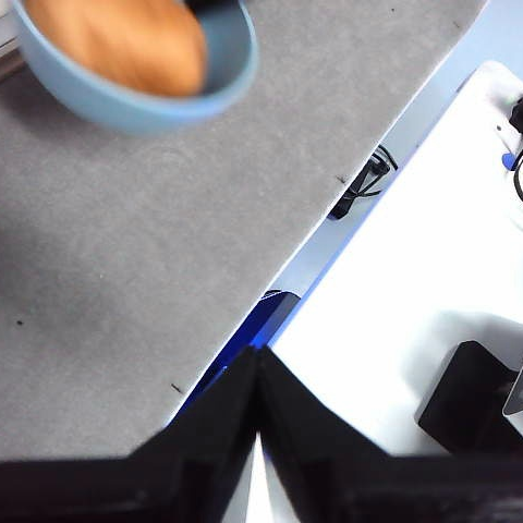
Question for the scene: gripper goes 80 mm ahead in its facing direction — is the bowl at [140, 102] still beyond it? Yes.
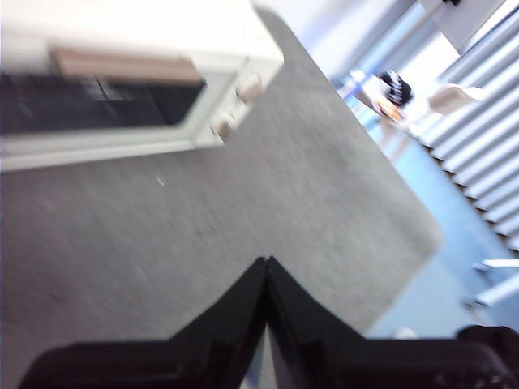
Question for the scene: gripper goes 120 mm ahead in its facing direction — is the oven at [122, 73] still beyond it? Yes.
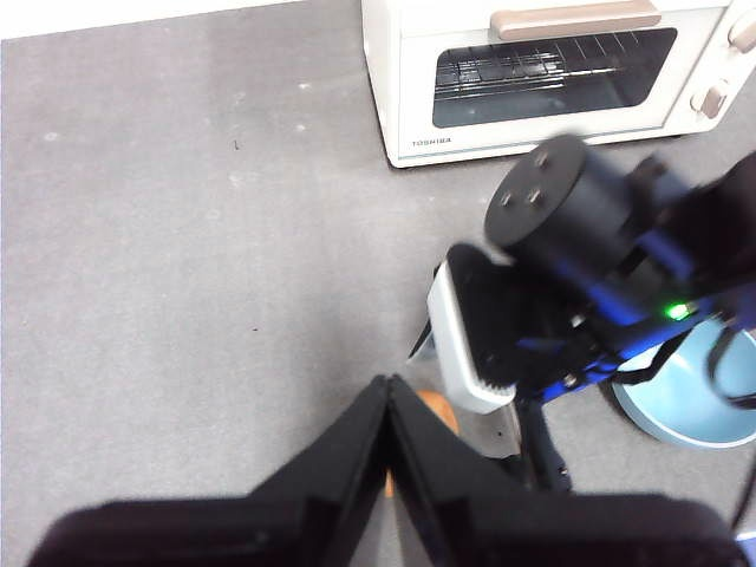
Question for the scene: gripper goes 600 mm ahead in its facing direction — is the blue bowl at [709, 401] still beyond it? No.
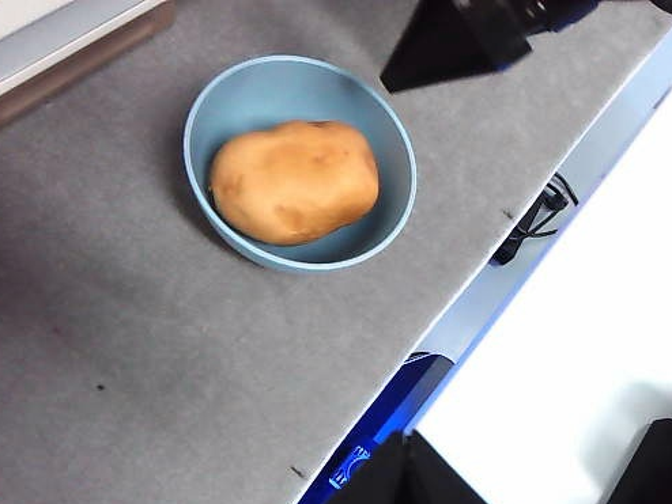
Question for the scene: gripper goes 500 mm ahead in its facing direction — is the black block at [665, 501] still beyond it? No.
